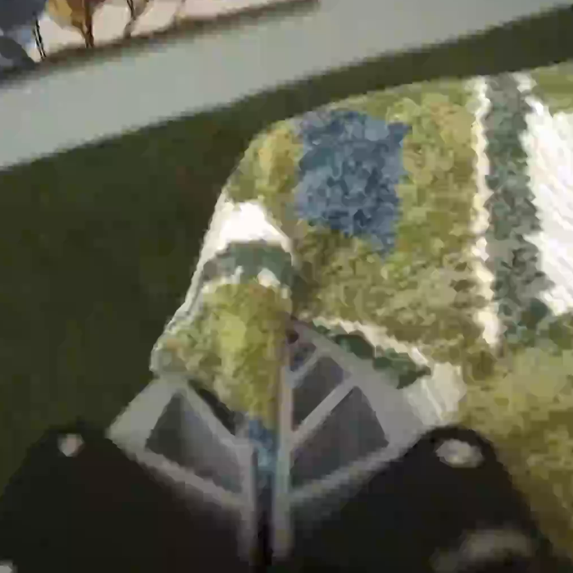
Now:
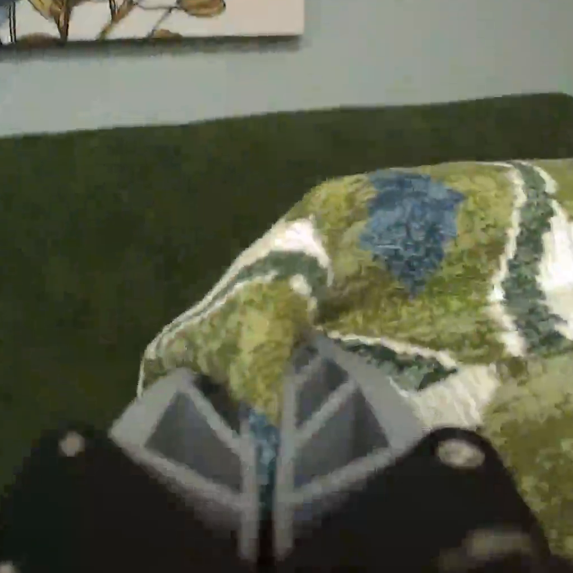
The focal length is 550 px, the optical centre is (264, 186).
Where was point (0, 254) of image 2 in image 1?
[89, 262]
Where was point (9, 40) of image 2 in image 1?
[39, 56]
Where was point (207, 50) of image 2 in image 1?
[229, 26]
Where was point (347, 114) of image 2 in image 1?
[385, 64]
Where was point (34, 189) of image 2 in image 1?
[106, 195]
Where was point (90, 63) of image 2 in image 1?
[122, 62]
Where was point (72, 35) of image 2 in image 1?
[98, 39]
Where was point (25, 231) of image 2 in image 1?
[107, 236]
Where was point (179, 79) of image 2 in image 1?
[208, 61]
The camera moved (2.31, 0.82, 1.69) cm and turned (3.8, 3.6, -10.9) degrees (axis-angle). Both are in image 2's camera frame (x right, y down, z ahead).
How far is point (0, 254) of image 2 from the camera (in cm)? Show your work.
Match in image 1: (89, 262)
Lens distortion: too large to triangulate
Depth by eye ~ 44.1 cm
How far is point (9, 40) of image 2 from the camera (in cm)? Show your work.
Match in image 1: (39, 56)
Lens distortion: too large to triangulate
Depth by eye ~ 73.6 cm
